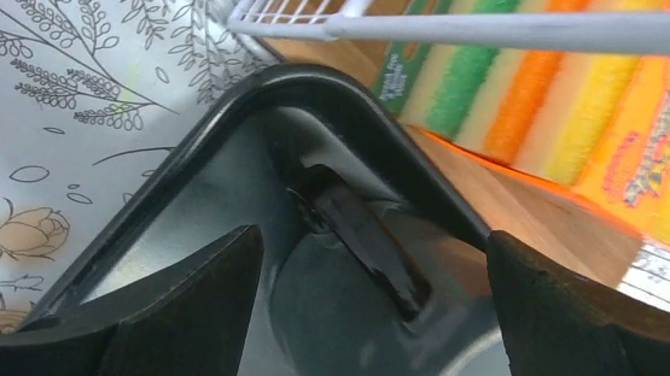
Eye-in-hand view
<question>What is the remaining forward travel for the fingers to reach the handle at pixel (331,206)?</question>
<answer>Looks like 0.4 inches.</answer>
<question>Could you estimate how far the dark grey mug is from the fingertips of the gripper?</question>
<answer>I estimate 0.8 inches.</answer>
<question>quick check: the handle at pixel (331,206) left or right of the tool tip</question>
<answer>Looks like left.</answer>
